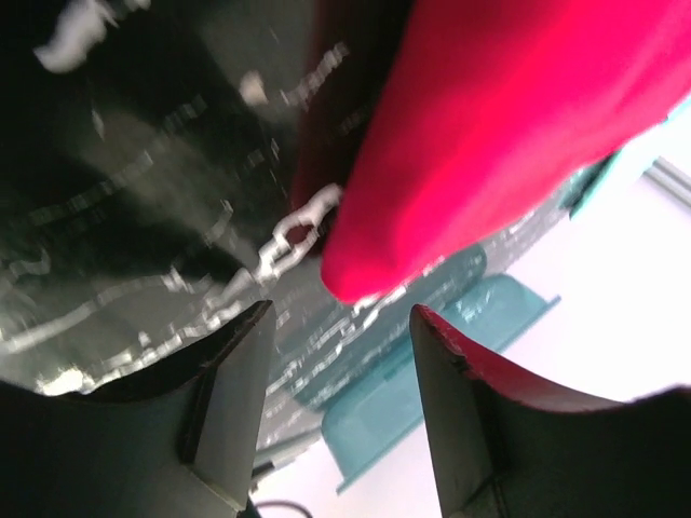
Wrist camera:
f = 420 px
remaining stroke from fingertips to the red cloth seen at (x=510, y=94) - 0.01 m
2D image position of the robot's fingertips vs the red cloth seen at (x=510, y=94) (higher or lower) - lower
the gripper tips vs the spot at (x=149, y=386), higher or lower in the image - higher
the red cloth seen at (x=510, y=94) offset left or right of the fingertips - 0.04 m right
